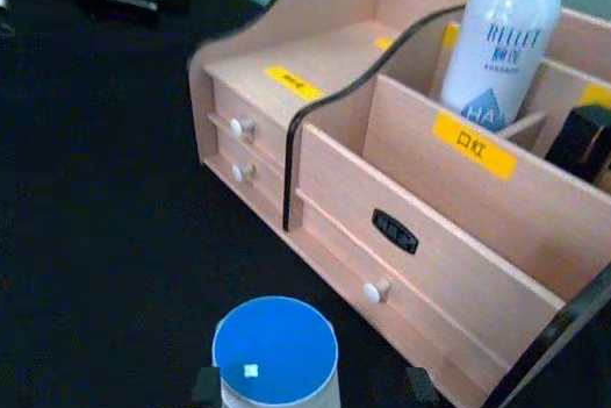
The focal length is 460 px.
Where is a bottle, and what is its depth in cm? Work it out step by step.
Location: (515, 9)
Edge pixels: (465, 16), (544, 50)
Span in pixels = sqrt((544 - 465)^2 + (50 - 16)^2) = 86 px
Actual span ≈ 4.2 cm
Depth = focal length * actual span / span in pixels = 460 * 4.2 / 86 = 22.5 cm
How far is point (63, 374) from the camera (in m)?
0.24
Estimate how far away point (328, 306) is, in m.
0.28
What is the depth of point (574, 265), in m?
0.22
